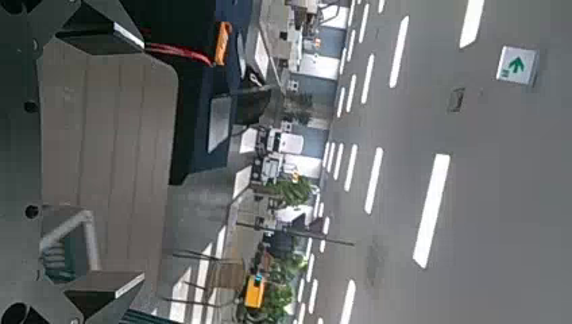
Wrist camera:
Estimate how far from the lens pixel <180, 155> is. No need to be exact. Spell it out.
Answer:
one hundred six centimetres
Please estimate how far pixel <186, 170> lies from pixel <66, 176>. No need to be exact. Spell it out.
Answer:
sixty centimetres
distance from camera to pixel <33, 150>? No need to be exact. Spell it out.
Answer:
fifteen centimetres
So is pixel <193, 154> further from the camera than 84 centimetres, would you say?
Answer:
yep
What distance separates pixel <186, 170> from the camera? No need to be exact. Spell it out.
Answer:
one hundred six centimetres
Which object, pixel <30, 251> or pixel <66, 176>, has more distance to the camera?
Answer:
pixel <66, 176>
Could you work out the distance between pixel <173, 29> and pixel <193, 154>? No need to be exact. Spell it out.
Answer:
forty-six centimetres
